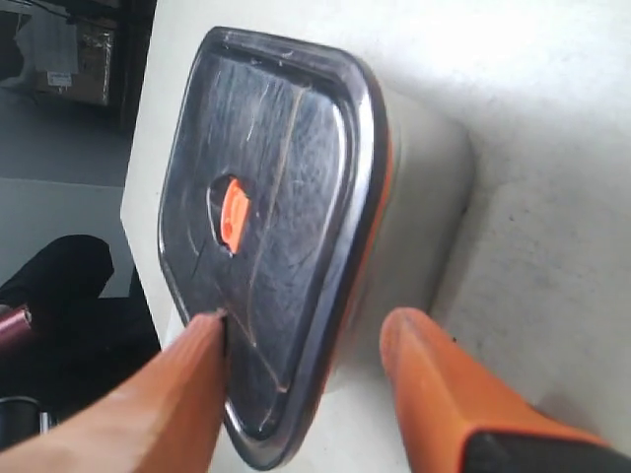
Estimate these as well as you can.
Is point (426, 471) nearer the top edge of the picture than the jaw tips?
No.

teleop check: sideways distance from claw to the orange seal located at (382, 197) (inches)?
0.8 in to the right.

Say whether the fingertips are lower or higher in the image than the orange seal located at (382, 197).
Lower.

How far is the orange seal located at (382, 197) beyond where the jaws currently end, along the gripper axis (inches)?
Roughly 1.3 in.

